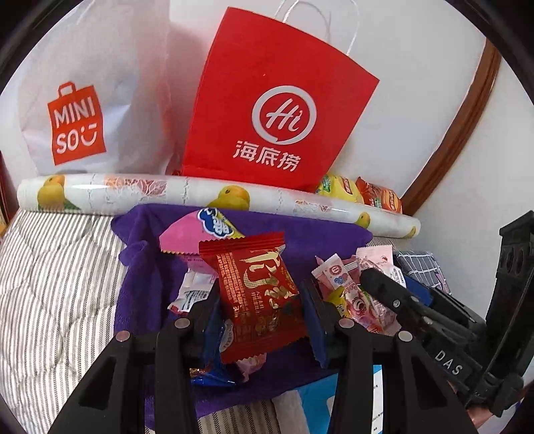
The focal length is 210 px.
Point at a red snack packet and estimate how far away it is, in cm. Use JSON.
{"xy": [260, 300], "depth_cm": 9.6}
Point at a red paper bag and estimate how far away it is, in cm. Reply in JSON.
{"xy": [280, 101], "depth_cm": 21.3}
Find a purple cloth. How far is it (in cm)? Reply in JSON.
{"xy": [154, 274], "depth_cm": 16.7}
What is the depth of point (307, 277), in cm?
26.3
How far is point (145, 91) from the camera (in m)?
0.155
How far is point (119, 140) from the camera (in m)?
0.174
